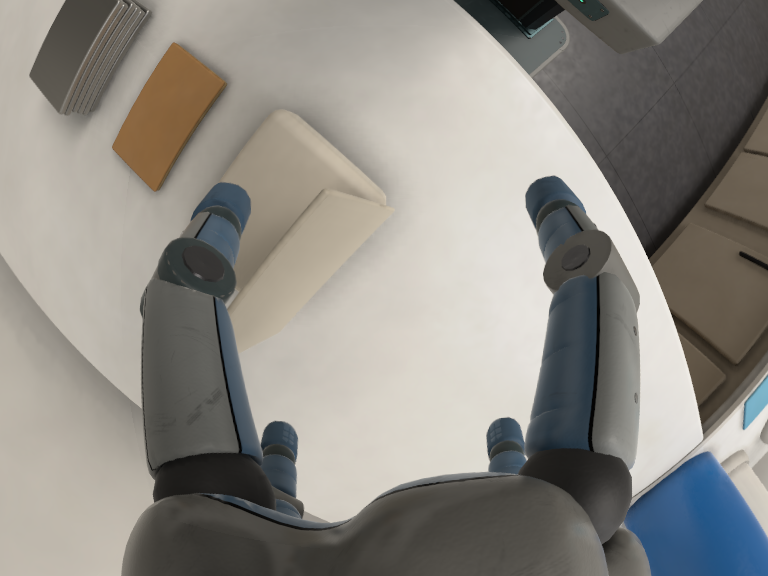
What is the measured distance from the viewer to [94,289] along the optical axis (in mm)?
352

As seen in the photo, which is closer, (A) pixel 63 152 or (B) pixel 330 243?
(B) pixel 330 243

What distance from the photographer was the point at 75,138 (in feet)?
0.876

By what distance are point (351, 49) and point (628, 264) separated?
386 mm

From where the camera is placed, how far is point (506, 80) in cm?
26.0

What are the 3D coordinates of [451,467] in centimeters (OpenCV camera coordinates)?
(10.7, 28.3, 47.0)

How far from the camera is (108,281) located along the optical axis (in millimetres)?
347

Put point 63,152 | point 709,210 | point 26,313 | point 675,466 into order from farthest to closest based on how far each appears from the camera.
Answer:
point 709,210 > point 675,466 > point 26,313 > point 63,152

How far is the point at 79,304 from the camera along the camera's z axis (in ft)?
1.190

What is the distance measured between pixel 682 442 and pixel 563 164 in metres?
0.732

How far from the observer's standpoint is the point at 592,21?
24.2cm

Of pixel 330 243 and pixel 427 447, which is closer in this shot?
pixel 330 243

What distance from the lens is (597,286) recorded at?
6.2cm

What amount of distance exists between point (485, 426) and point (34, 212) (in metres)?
0.757

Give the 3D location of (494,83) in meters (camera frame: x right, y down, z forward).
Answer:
(0.104, -0.192, 0.262)

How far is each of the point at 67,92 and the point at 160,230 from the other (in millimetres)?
204

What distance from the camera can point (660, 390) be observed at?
42.0 cm

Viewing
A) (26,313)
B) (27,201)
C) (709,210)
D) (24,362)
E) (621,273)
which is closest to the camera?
(621,273)

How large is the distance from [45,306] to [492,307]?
70.4cm

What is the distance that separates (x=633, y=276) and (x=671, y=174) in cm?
136.6

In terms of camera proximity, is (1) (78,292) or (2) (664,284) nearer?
(1) (78,292)

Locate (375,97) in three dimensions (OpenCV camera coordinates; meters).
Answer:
(-0.008, -0.173, 0.271)

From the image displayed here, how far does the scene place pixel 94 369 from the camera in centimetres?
50.3
